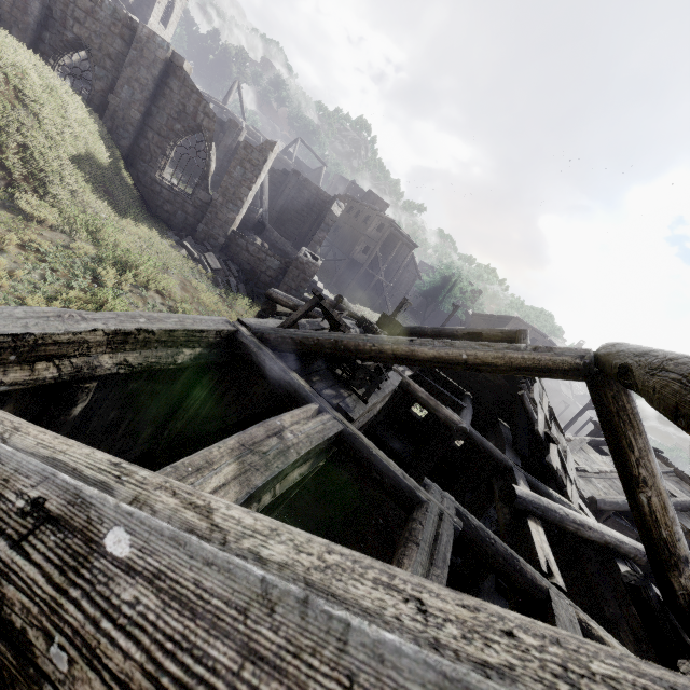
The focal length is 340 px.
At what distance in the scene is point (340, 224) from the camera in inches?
1639

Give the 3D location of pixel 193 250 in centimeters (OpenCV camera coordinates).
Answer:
(-694, -432, 1580)

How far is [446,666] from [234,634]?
302 millimetres

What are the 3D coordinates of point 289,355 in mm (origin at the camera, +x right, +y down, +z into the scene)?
(-1076, 199, 6688)

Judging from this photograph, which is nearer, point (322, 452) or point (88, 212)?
point (322, 452)

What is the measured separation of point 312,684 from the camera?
1.48 ft

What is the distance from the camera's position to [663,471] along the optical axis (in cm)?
1648

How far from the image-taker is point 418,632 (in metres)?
0.50

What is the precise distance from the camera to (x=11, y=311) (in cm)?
325

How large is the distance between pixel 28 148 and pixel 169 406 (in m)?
10.1

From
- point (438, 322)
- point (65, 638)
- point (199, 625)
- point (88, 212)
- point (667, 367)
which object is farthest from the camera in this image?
point (438, 322)

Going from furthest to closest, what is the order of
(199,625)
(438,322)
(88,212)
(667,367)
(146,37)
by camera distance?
1. (438,322)
2. (146,37)
3. (88,212)
4. (667,367)
5. (199,625)

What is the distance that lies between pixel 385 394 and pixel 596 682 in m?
7.29

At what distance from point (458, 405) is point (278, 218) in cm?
2982

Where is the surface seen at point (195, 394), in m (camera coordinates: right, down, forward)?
(-2.78, 0.91, 6.42)

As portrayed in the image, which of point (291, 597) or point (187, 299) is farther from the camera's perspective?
point (187, 299)

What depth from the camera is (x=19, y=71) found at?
994 centimetres

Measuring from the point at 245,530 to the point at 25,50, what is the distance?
1761cm

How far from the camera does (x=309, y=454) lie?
4.57 meters

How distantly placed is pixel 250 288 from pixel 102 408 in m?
13.9

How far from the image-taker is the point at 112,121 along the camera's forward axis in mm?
15133

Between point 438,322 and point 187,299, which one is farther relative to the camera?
point 438,322

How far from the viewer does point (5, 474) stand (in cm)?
87
